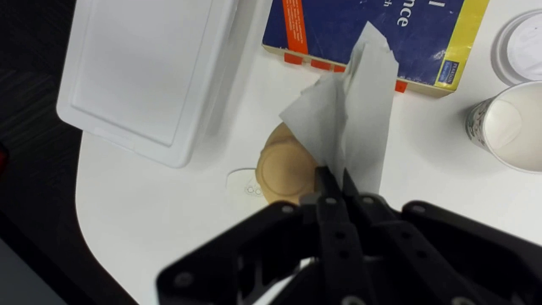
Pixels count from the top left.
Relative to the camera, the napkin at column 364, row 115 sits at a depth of 16 cm.
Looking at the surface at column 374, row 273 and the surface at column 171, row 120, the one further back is the surface at column 171, row 120.
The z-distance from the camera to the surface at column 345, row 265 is 8 cm.
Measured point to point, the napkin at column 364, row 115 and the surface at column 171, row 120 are 27 cm apart.
